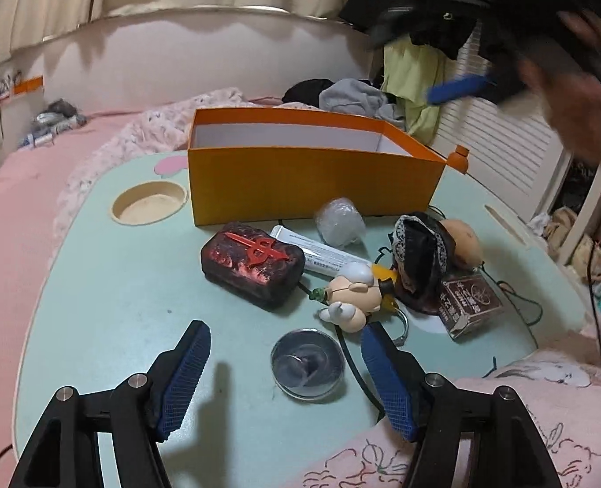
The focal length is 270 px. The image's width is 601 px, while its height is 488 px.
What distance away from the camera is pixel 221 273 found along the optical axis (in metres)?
0.157

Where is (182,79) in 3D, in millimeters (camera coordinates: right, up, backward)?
(-579, 843, -1093)

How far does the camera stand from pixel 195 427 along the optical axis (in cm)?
9.7

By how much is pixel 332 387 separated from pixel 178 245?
14.5 cm

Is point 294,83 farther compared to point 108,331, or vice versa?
point 294,83

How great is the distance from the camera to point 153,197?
242 millimetres

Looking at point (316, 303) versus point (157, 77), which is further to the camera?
point (157, 77)

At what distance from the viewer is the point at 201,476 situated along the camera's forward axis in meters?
0.079

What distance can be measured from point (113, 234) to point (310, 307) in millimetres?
169

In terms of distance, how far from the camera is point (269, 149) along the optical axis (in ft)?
0.617

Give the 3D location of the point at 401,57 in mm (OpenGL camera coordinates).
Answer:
(431, 776, -874)

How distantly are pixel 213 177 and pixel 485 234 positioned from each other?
318 mm

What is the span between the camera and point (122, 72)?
943 mm

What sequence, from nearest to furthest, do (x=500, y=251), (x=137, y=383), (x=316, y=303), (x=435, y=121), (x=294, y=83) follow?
(x=137, y=383), (x=316, y=303), (x=500, y=251), (x=435, y=121), (x=294, y=83)

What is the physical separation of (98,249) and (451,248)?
276mm

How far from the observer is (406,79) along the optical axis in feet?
2.920

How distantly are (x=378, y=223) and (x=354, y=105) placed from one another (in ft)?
3.552

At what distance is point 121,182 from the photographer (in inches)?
9.76

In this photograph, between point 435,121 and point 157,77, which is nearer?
point 435,121

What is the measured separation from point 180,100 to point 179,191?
1.248 m

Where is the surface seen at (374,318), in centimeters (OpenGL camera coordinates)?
(4.8, -4.7, -16.5)

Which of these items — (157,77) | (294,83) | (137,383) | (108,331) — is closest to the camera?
(137,383)

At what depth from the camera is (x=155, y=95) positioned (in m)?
1.094
